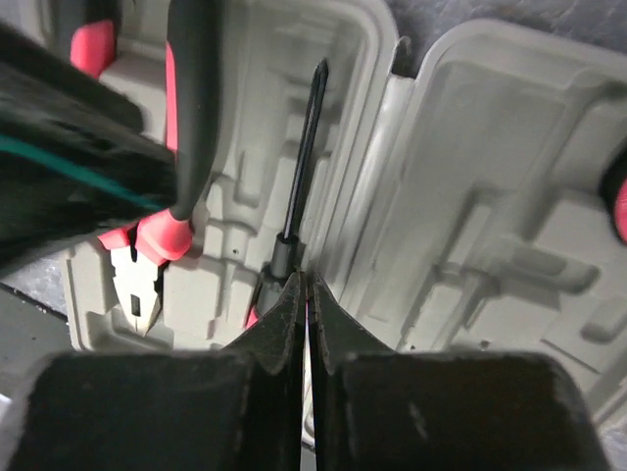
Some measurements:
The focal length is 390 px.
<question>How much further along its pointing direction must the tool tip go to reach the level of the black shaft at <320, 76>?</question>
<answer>0.040 m</answer>
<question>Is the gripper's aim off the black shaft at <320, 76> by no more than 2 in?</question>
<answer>no</answer>
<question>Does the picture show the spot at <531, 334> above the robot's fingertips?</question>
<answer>no</answer>
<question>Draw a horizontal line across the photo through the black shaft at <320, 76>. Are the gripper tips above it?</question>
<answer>no</answer>
